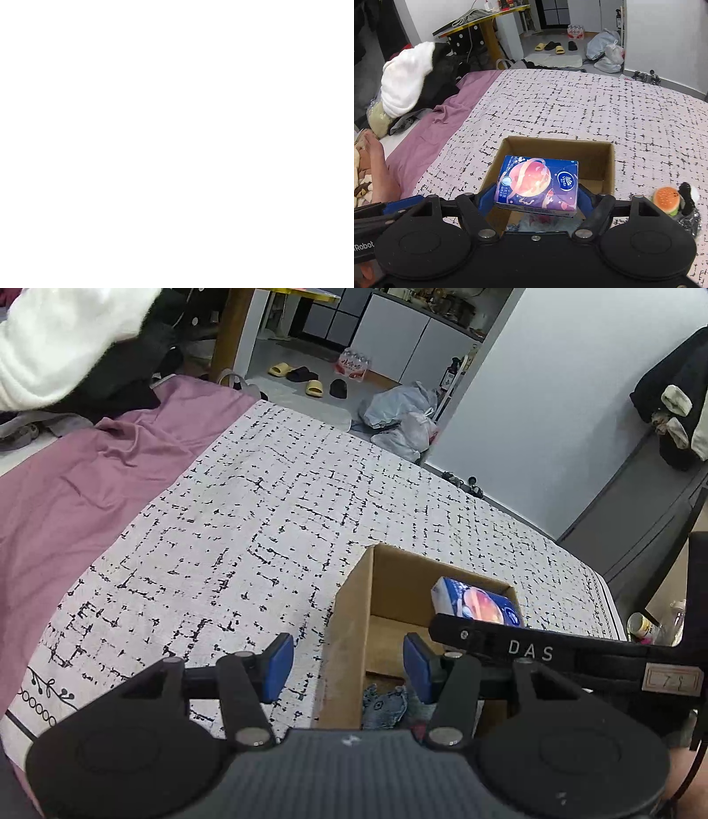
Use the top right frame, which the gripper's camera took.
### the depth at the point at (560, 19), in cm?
From the lens, the point at (560, 19) is about 238.4 cm away.

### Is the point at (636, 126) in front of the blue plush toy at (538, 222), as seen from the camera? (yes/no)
no

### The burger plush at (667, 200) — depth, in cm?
The camera sees the burger plush at (667, 200) at a depth of 18.8 cm.

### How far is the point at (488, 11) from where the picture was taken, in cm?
The distance between the lens and the point at (488, 11) is 64.3 cm.

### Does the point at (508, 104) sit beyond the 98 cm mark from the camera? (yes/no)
no

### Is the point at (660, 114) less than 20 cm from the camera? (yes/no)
no

